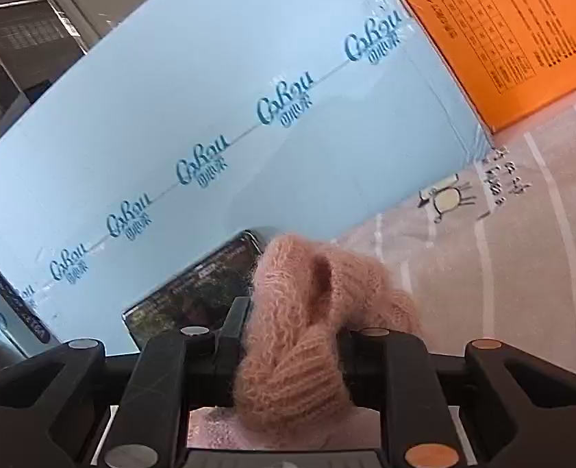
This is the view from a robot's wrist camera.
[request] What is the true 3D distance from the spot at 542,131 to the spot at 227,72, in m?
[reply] 0.254 m
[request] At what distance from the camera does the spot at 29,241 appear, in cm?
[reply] 46.3 cm
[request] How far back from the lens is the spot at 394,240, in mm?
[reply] 384 mm
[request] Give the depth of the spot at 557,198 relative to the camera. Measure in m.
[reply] 0.250 m
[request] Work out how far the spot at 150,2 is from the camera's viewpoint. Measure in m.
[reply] 0.377 m
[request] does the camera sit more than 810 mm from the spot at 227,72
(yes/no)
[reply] no
